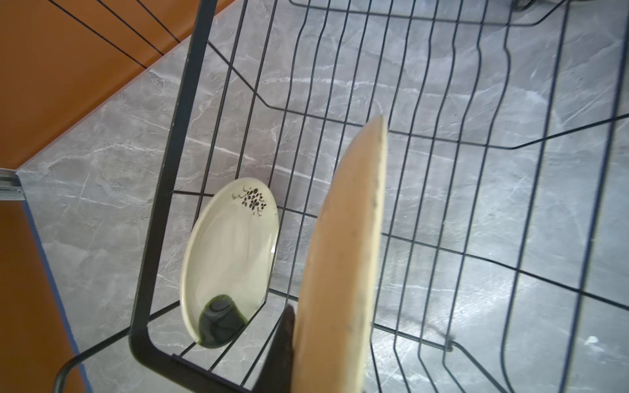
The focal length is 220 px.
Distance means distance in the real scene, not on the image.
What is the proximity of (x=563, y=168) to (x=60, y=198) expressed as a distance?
72.4 cm

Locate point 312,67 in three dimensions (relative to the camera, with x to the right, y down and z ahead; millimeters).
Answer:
(8, -164, 308)

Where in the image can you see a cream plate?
[343,272]

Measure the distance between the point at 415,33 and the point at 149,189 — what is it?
1.424 ft

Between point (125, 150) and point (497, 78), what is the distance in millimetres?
536

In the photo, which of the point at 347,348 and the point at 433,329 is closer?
the point at 347,348

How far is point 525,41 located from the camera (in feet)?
0.868

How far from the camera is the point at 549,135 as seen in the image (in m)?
0.256

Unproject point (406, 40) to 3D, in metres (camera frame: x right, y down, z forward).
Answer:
(0.131, -0.186, 0.287)

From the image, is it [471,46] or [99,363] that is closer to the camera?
[471,46]

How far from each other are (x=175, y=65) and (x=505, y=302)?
0.543 meters

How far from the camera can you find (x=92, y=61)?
1.088 feet

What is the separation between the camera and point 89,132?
37.0 cm

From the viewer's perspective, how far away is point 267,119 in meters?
0.316

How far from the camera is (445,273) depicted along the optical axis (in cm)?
26.6

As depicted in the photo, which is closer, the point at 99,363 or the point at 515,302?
the point at 515,302

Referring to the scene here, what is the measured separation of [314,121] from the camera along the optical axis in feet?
0.995

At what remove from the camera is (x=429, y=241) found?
0.271m
